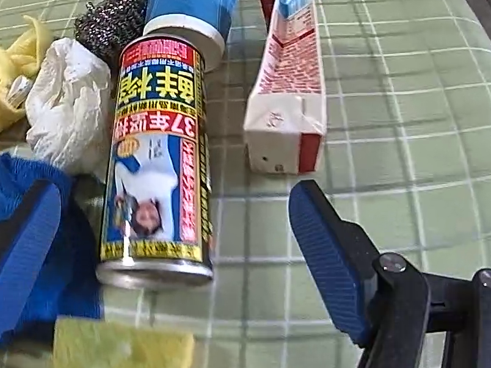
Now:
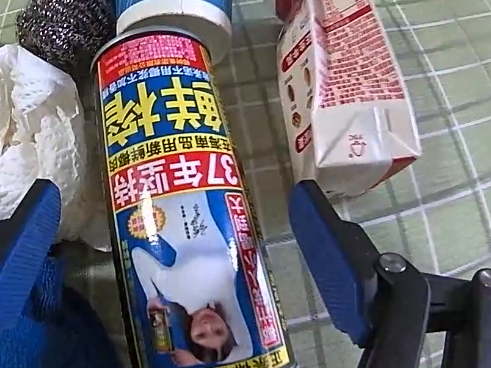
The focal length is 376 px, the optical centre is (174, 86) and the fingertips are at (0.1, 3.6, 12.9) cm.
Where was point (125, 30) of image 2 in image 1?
[145, 34]
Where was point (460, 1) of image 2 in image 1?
[438, 36]
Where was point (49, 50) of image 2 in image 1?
[95, 45]
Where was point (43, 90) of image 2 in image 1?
[85, 69]
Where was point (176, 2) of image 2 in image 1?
[181, 19]
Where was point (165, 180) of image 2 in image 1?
[144, 124]
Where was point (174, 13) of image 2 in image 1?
[177, 26]
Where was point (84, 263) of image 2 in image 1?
[92, 194]
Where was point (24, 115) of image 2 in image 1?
[70, 85]
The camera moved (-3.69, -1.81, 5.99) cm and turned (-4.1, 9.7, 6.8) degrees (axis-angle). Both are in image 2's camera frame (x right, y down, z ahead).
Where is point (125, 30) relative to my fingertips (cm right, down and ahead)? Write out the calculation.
In image 1: (145, 34)
Lens distortion: small
With the camera's turn undone = (145, 34) rotated by (4.1, -9.7, -6.8) degrees = (71, 12)
Disparity in x = 71 - 125 = -54 px
Pixels from centre = 71 - 174 = -103 px
Depth = (focal length × move right - pixels from centre × move ahead) / disparity = (376 × (-3.69) - (-103) × 5.99) / (-54) = (-1387.44 - (-616.97)) / (-54) = -770.47 / (-54) = 14.3 cm
Right of the camera = (x - centre x) × depth / focal length = (125 - 174) × 14.3 / 376 = -1.9 cm
Down from the camera = (y - centre y) × depth / focal length = (30 - 86) × 14.3 / 376 = -2.1 cm
Offset = (right, down, depth) - fingertips = (-1.9, -2.1, 14.3) - (0.1, 3.6, 12.9) = (-2.0, -5.7, 1.4) cm
Between the fingers? no
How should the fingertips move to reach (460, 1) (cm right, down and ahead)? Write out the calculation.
In image 1: (438, 36)
Lens distortion: too large to triangulate
Depth by eye ≈ 18.0 cm
Right of the camera ≈ 18.0 cm
Down from the camera ≈ -5.3 cm
Offset = (right, down, depth) - fingertips = (18.0, -5.3, 18.0) - (0.1, 3.6, 12.9) = (17.9, -8.9, 5.1) cm
Between the fingers? no
